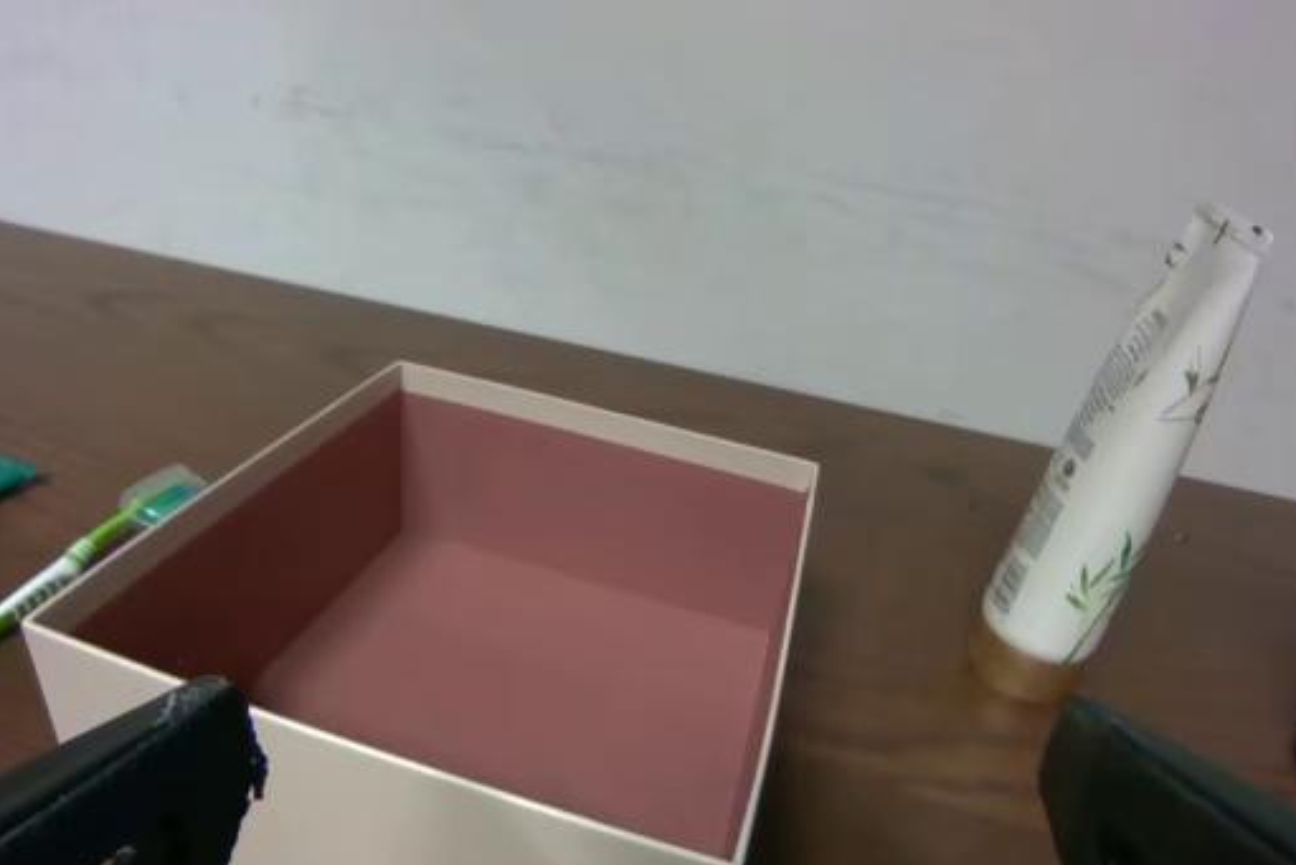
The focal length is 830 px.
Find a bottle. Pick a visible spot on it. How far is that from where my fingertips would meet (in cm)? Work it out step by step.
Where the fingertips would meet: at (634, 755), depth ~ 9.5 cm
Bottle: at (1063, 572), depth ~ 32.5 cm
Ahead = object depth - fingertip depth = 32.5 - 9.5 = 23.0 cm
Right of the fingertips ~ 17.0 cm
Down from the fingertips ~ 1.2 cm
Distance = sqrt(ahead**2 + right**2 + down**2) = sqrt(23.0**2 + 17.0**2 + 1.2**2) = 28.6 cm
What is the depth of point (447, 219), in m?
0.602
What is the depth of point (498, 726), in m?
0.307
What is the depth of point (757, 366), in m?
0.596
